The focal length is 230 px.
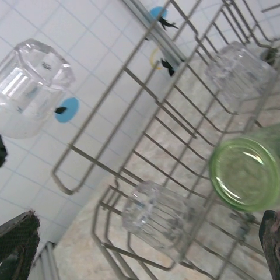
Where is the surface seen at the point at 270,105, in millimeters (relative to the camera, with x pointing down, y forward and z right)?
(-56, 368, 215)

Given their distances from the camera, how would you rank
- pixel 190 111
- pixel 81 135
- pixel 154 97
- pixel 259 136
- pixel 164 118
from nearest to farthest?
pixel 259 136, pixel 154 97, pixel 190 111, pixel 164 118, pixel 81 135

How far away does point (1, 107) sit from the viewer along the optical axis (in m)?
0.242

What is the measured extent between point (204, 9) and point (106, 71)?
1.052 feet

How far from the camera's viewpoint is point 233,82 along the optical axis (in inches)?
12.67

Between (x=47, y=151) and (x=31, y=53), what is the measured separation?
46.4 centimetres

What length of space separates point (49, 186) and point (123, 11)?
0.573 meters

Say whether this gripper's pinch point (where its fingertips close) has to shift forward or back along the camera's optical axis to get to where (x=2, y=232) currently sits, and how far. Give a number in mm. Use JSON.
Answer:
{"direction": "back", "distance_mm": 21}

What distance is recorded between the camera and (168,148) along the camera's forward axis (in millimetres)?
537

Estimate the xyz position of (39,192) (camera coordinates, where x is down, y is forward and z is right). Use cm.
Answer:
(15.3, 66.3, -29.2)

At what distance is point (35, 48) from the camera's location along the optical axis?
0.241m

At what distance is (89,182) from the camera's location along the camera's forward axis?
73.1 cm

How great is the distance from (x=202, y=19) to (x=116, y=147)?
1.476ft

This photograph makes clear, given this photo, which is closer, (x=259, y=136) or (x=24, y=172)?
(x=259, y=136)

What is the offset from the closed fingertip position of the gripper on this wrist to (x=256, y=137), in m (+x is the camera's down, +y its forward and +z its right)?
(-0.037, 0.085, 0.089)

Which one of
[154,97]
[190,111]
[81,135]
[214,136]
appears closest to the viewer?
[154,97]

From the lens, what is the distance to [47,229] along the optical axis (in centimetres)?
69.1

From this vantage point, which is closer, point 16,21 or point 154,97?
point 154,97

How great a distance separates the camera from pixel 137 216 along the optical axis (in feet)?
0.908

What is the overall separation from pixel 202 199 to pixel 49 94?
286mm

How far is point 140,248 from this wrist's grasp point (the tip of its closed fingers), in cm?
36.2

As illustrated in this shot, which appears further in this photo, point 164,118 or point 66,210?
point 66,210

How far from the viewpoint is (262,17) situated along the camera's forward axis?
0.496 metres

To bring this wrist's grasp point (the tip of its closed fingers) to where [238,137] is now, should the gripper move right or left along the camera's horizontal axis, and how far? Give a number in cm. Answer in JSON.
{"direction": "right", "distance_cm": 7.7}

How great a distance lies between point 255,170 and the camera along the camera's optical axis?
0.176 m

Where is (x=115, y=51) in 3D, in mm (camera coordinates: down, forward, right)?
(-272, 704, -76)

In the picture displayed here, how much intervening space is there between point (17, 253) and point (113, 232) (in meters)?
0.449
